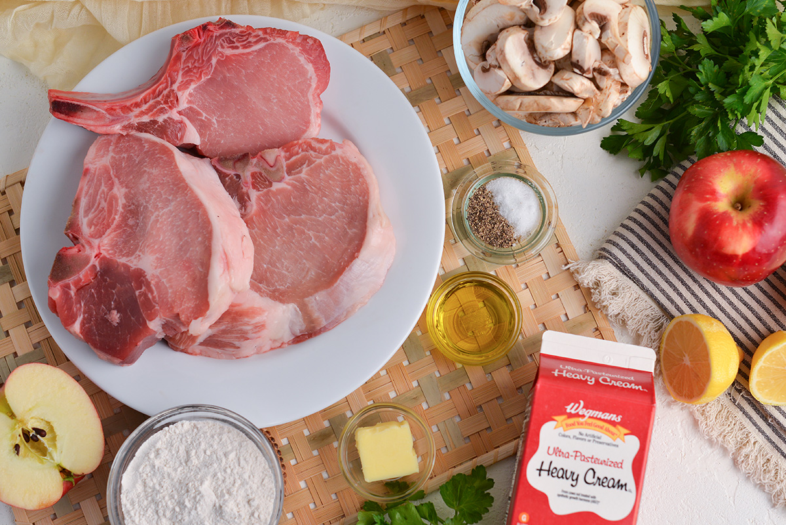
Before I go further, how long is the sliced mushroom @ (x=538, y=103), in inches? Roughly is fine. 2
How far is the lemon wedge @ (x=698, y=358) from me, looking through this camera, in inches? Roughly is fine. 19
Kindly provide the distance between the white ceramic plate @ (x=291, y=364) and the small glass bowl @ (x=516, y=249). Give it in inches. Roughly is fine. 6
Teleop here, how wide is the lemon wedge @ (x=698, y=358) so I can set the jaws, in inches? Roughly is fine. 2
